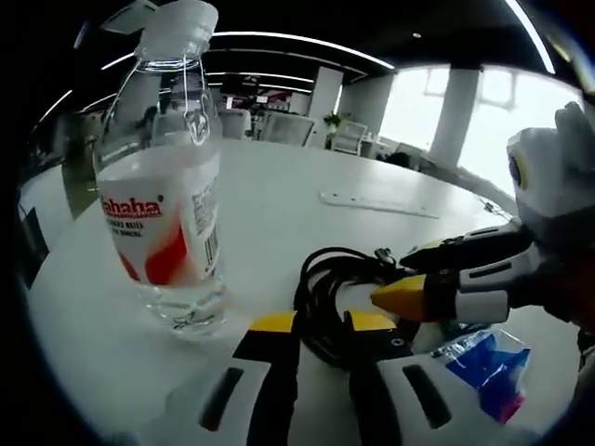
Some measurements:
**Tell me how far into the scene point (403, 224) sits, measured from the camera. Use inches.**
Maybe 12.6 in.

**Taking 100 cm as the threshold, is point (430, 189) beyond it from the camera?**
no

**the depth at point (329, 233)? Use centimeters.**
24.6 cm or so.

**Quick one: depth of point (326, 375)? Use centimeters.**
That's 10.1 cm.

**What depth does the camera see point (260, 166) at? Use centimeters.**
Maybe 43.7 cm.

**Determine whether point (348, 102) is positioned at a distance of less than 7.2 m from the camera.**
yes

